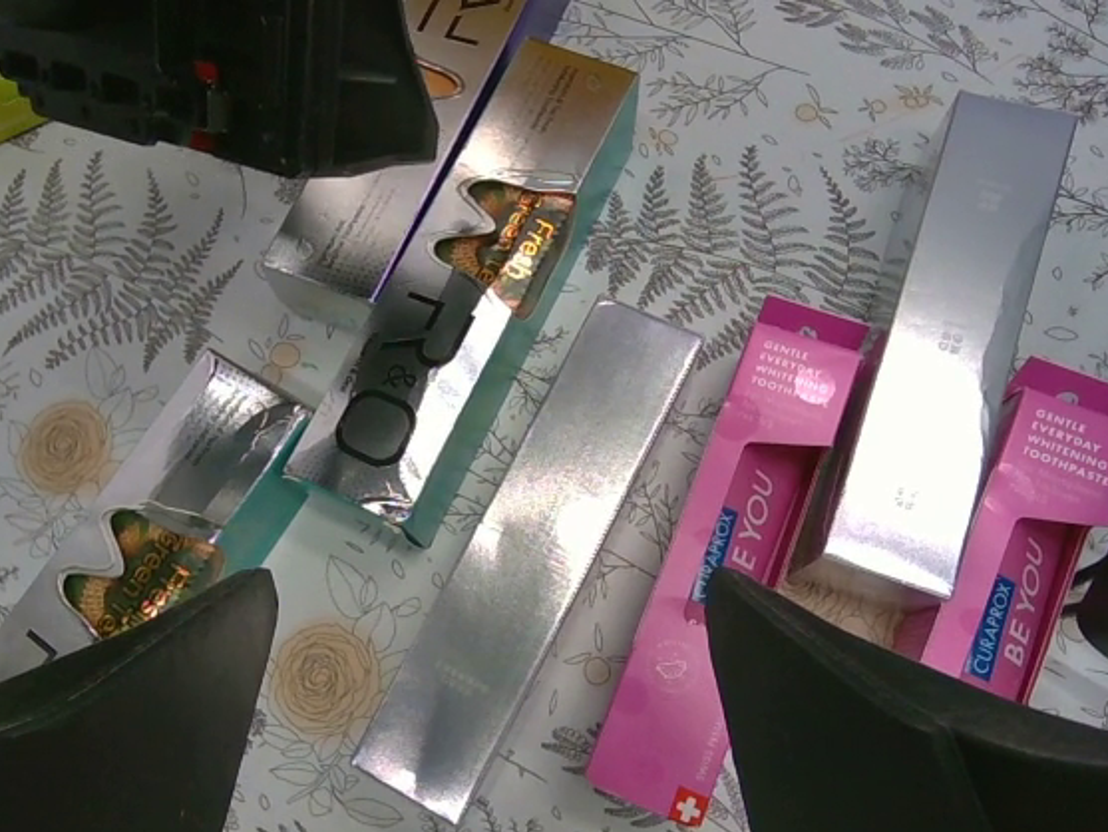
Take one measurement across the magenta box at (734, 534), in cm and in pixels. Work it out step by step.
Physical size: about 17.0 cm
Edges: (641, 804), (813, 309)
Size in the image = sqrt((813 - 641)^2 + (804 - 309)^2) = 524 px
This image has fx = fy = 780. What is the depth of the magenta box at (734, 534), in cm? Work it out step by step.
Distance from the camera = focal length * physical size / size in the image = 780 * 17.0 / 524 = 25.3 cm
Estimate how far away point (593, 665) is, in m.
0.27
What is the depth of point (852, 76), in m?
0.31
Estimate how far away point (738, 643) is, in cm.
12.8
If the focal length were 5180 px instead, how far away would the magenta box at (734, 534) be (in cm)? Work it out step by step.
Distance from the camera = focal length * physical size / size in the image = 5180 * 17.0 / 524 = 168.1 cm
